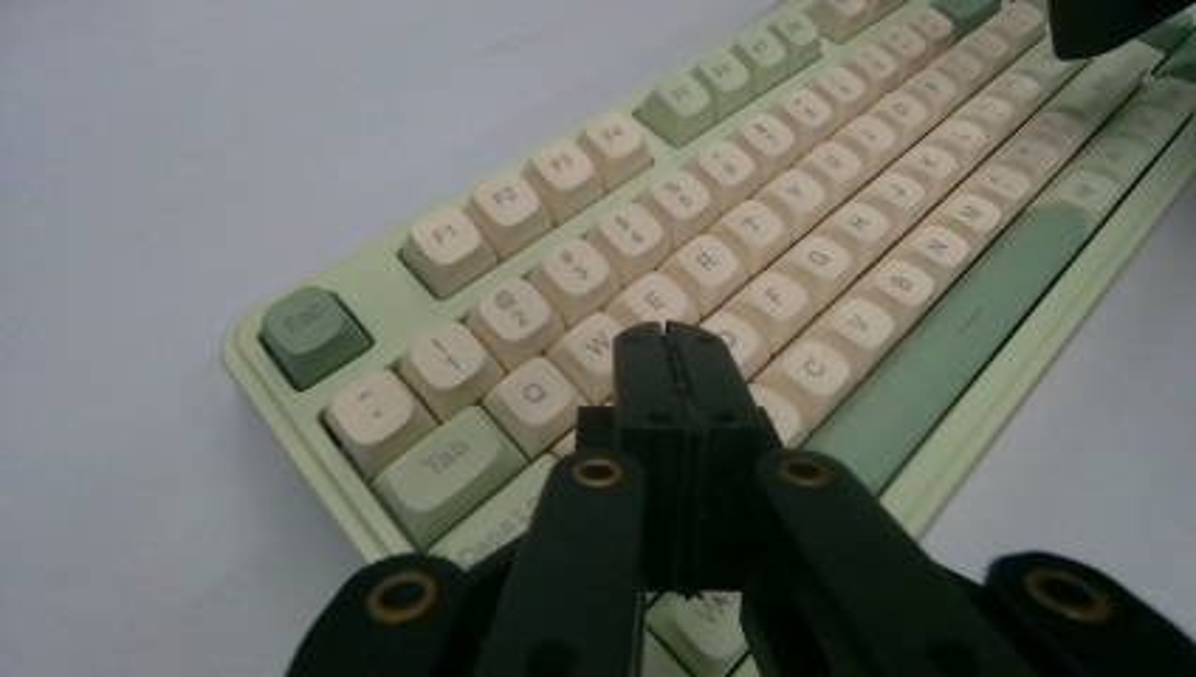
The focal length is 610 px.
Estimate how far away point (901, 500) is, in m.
0.130
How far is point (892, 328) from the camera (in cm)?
14.8
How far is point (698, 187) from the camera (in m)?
0.165
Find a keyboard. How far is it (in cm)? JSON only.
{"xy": [873, 193], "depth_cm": 17.4}
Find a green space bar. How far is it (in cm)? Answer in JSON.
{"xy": [881, 421], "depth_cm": 13.6}
